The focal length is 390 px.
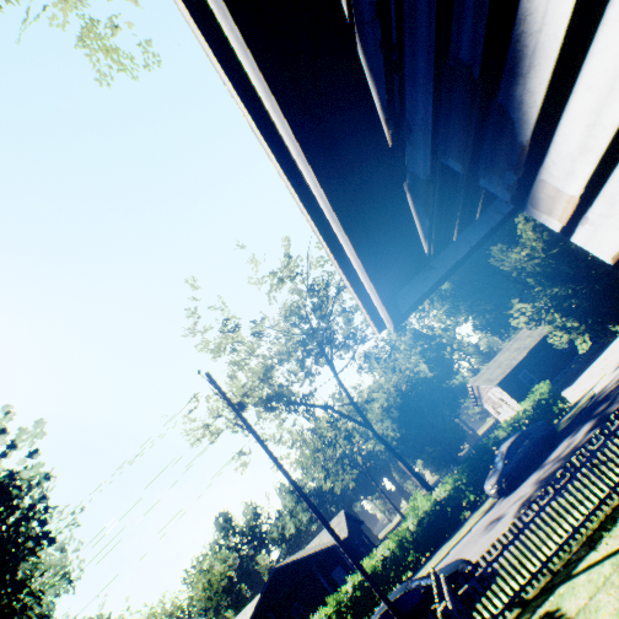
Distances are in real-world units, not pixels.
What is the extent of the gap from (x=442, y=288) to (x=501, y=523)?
50671 mm

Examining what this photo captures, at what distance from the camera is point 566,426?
20.5 meters

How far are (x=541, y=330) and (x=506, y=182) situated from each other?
145ft

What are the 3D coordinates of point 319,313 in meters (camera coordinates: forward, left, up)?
(29.13, -0.85, -0.39)

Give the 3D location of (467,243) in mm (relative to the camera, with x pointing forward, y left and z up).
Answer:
(2881, -1168, 476)

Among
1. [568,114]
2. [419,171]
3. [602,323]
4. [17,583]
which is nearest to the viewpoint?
[568,114]

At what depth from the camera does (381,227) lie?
247 cm

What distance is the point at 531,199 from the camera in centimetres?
166

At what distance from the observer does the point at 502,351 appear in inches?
1704

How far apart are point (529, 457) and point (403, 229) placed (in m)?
21.7

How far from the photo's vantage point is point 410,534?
916 inches

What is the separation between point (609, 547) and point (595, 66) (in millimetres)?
10300

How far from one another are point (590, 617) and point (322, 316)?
23303 millimetres

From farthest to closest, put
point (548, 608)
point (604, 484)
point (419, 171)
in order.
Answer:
point (604, 484)
point (548, 608)
point (419, 171)

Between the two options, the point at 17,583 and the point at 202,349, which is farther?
the point at 202,349

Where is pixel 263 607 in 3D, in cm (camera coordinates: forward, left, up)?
(3115, 375, -2462)

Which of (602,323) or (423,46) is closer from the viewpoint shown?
(423,46)

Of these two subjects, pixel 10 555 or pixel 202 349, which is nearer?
pixel 10 555

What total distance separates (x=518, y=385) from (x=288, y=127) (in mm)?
42342

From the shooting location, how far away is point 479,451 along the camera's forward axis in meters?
24.7

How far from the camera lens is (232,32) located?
1532mm

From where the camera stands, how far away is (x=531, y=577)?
29.1 feet

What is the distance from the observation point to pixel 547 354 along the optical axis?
38152mm
